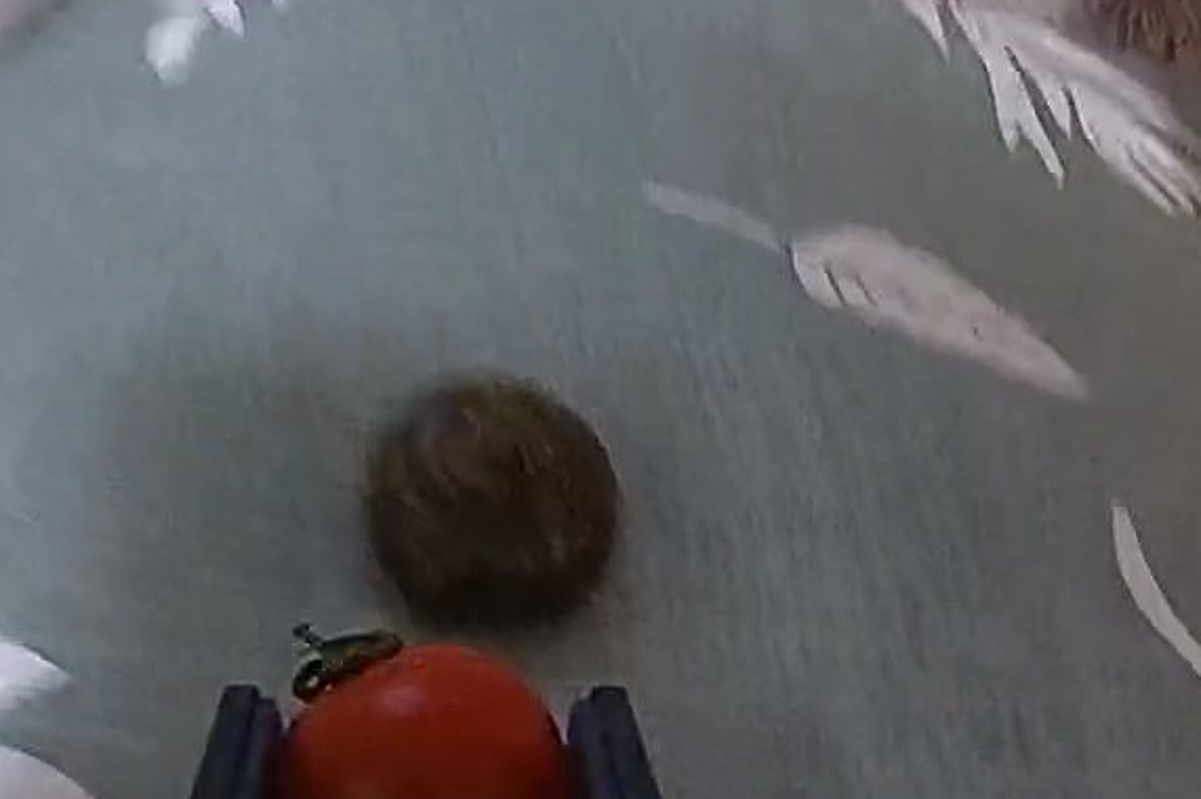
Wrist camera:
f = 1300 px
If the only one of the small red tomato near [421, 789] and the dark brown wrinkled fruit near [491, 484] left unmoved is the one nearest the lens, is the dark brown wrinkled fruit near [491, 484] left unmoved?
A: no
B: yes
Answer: A
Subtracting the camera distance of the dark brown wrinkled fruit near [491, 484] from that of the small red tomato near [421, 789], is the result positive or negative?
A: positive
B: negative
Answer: B
